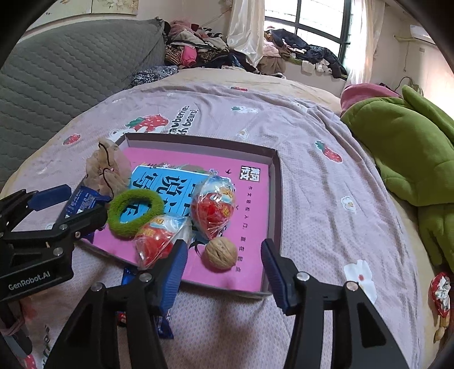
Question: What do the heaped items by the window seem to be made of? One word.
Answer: Fabric

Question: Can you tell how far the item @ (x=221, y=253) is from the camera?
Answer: 6.3 inches.

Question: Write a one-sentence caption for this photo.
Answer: Black grippers reach toward an open box of small items on a patterned bedspread.

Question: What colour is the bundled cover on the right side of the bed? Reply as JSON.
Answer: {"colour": "green"}

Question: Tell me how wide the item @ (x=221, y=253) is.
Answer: 1.2 inches.

